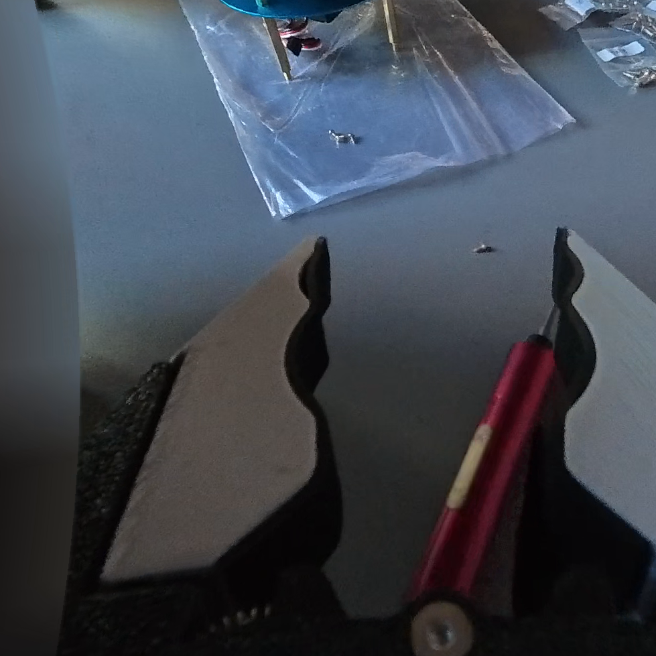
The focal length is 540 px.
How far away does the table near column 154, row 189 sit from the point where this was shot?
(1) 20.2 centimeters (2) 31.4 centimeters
(2) 31.4 centimeters
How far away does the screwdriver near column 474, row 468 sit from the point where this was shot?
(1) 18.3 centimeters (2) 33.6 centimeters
(1) 18.3 centimeters
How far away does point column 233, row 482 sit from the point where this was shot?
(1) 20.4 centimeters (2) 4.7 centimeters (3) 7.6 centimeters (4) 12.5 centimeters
(3) 7.6 centimeters
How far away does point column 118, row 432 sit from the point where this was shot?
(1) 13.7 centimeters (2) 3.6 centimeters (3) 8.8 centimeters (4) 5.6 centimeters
(3) 8.8 centimeters
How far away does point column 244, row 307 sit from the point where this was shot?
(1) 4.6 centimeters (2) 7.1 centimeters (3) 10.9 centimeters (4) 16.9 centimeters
(3) 10.9 centimeters
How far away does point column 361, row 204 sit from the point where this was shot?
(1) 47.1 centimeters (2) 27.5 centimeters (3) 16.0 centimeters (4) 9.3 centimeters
(2) 27.5 centimeters
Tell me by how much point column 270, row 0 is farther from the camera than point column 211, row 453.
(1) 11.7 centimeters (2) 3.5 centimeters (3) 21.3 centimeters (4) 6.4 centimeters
(3) 21.3 centimeters
